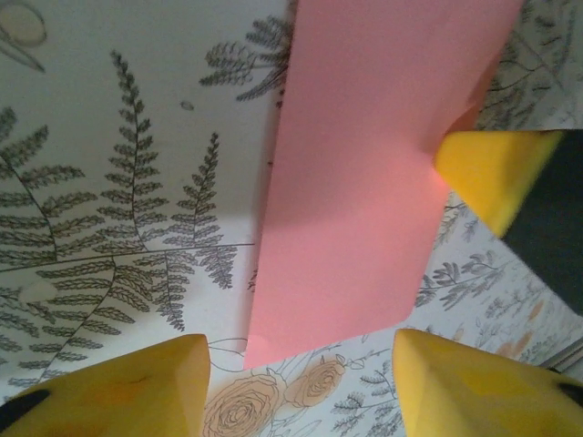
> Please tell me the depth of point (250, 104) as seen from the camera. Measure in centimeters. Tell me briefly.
Seen from the camera, point (250, 104) lies at a depth of 9.6 centimeters.
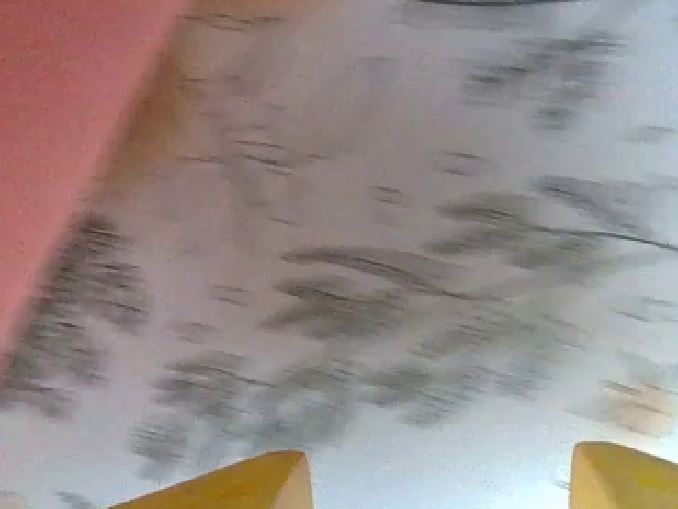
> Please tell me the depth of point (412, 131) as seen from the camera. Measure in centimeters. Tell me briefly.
Seen from the camera, point (412, 131) lies at a depth of 11.5 centimeters.
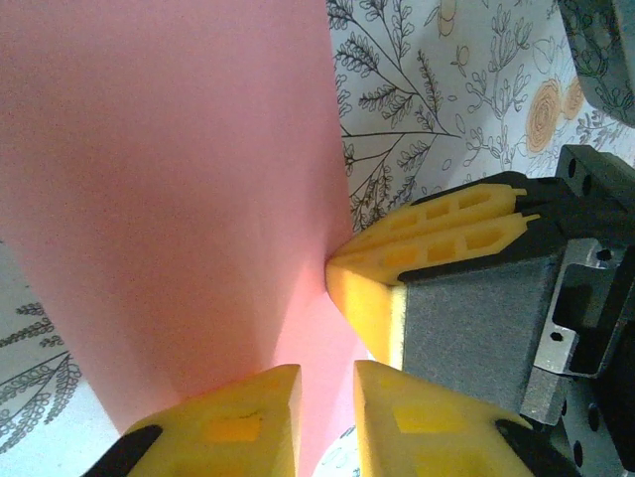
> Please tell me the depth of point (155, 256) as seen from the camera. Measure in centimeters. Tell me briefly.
Seen from the camera, point (155, 256) lies at a depth of 9.1 centimeters.
